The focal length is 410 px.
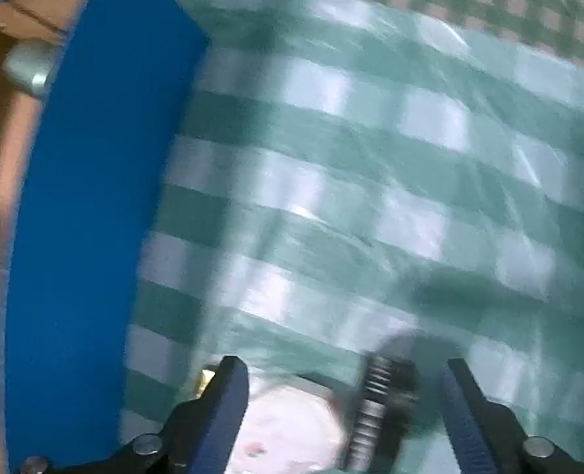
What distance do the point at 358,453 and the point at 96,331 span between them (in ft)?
0.496

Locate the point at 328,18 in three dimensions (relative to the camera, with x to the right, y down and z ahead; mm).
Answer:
(18, -130, 216)

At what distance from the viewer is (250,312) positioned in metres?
0.220

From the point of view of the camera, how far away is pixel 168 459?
72mm

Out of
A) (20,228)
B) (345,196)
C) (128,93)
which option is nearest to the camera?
(20,228)

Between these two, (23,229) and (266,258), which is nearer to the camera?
(23,229)

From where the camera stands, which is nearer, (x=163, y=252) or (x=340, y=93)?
(x=340, y=93)

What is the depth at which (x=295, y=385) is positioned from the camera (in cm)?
19.6

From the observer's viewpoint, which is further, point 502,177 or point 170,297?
point 170,297

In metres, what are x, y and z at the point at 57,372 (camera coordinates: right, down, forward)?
(-0.120, 0.065, 0.171)

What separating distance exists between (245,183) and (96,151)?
0.278ft

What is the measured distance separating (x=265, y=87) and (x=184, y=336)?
0.151 metres

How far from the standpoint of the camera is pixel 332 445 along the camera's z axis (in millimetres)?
186

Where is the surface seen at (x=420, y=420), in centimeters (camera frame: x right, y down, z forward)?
(6.7, 9.9, 19.5)

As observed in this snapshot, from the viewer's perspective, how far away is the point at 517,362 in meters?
0.183

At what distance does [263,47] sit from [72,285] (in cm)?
16.7

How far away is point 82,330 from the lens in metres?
0.189

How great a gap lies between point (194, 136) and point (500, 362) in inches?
8.42

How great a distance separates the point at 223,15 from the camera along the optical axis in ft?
0.757

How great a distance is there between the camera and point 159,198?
23.6 centimetres

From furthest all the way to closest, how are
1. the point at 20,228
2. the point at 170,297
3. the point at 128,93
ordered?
1. the point at 170,297
2. the point at 128,93
3. the point at 20,228

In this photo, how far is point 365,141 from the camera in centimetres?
20.9

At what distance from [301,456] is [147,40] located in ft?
0.744
